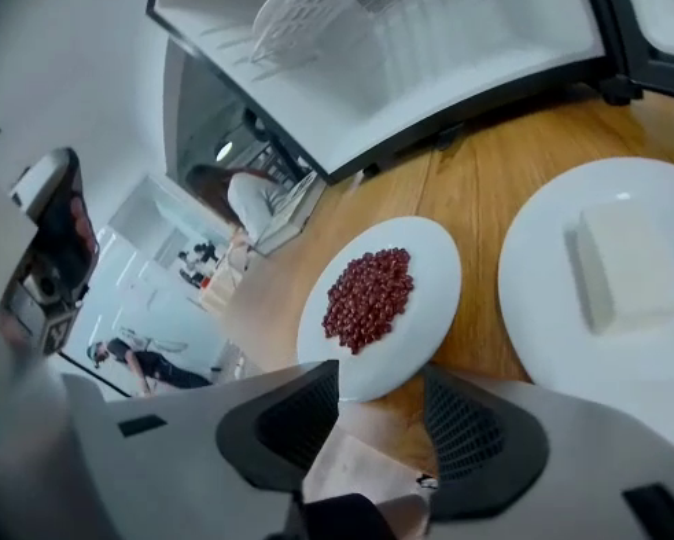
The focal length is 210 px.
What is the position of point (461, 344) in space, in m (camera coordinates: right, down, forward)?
(0.066, 0.041, 0.096)

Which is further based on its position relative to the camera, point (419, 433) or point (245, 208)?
point (245, 208)

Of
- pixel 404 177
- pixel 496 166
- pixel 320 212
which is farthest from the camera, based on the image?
pixel 320 212

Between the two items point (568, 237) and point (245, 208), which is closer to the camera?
point (568, 237)

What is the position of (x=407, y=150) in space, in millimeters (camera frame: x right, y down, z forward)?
(104, -188, 283)

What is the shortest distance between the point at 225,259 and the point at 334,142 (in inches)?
50.25

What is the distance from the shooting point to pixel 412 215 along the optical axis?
0.19 metres

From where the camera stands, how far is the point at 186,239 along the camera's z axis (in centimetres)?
333.2

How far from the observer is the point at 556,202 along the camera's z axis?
0.08 meters

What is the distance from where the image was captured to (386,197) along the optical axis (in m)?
0.25

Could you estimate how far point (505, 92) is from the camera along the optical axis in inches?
4.75

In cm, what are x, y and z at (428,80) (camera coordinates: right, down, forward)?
(15.0, -34.6, 26.9)

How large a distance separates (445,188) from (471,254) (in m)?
0.09

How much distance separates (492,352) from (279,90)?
1.328 ft

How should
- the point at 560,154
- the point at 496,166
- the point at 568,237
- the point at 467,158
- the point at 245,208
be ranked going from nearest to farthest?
the point at 568,237 < the point at 560,154 < the point at 496,166 < the point at 467,158 < the point at 245,208

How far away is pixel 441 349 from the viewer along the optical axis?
0.10m

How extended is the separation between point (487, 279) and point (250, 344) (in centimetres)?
31.4

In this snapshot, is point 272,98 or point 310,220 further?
point 310,220

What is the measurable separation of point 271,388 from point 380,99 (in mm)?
489

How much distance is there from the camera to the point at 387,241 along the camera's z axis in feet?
0.58

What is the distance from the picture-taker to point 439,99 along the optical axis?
0.17 m

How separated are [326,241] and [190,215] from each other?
3472 mm

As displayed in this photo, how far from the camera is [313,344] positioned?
17.2cm
